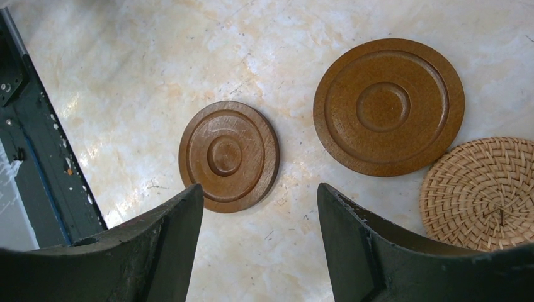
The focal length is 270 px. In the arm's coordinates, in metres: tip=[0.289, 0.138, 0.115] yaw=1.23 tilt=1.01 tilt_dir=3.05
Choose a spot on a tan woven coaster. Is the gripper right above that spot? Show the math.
Tan woven coaster: pixel (475, 198)
Where the gripper would land: (303, 185)
Offset right in the image ≈ 0.127 m
Offset up in the image ≈ -0.008 m
Image right, in the arm's axes = (cos(yaw), sin(yaw)) = (cos(1.23), sin(1.23)) = (0.334, 0.942)
Image up, in the arm's axes = (-sin(yaw), cos(yaw)) = (-0.942, 0.334)
Move = offset right × image right + offset up × image up = 0.127 × (0.334, 0.942) + (-0.008) × (-0.942, 0.334) = (0.050, 0.117) m
New position = tip + move = (0.289, 0.138) + (0.050, 0.117) = (0.339, 0.255) m
Distance to move = √(0.050² + 0.117²) = 0.127 m
Lined up (within 0.02 m)? 0.127 ≥ 0.02, so no
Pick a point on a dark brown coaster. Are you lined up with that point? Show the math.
Dark brown coaster: pixel (388, 103)
Where the gripper would land: (303, 185)
Offset right in the image ≈ 0.072 m
Offset up in the image ≈ 0.066 m
Image right, in the arm's axes = (cos(yaw), sin(yaw)) = (cos(1.23), sin(1.23)) = (0.334, 0.942)
Image up, in the arm's axes = (-sin(yaw), cos(yaw)) = (-0.942, 0.334)
Move = offset right × image right + offset up × image up = 0.072 × (0.334, 0.942) + 0.066 × (-0.942, 0.334) = (-0.038, 0.090) m
New position = tip + move = (0.289, 0.138) + (-0.038, 0.090) = (0.251, 0.228) m
Distance to move = √((-0.038)² + 0.090²) = 0.098 m
Lined up (within 0.02 m)? 0.098 ≥ 0.02, so no
